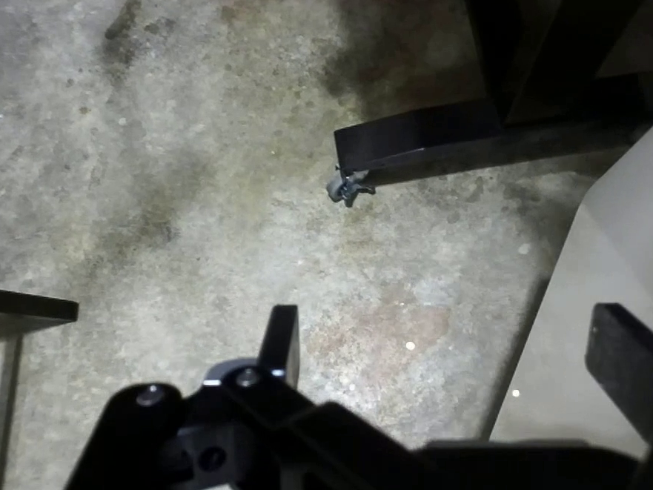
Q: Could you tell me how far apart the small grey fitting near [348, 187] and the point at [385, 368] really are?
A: I get 0.322 m.
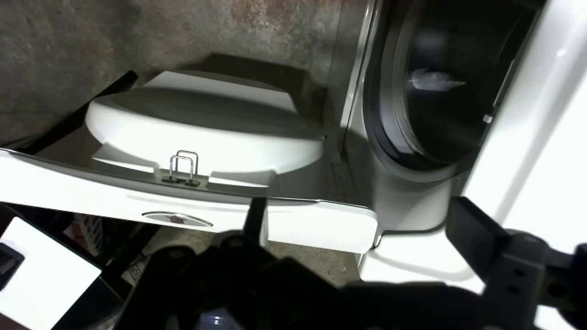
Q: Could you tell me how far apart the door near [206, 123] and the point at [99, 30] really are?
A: I get 0.971 m.
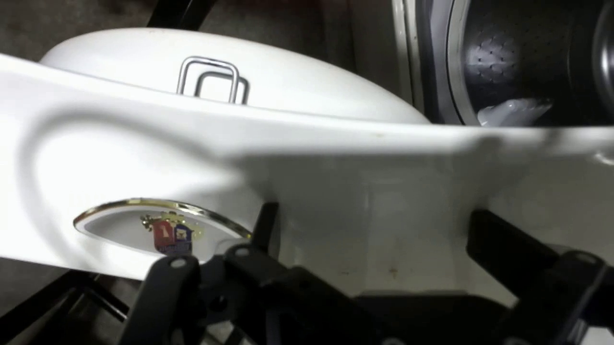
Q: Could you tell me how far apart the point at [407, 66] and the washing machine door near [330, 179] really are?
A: I get 0.571 m.
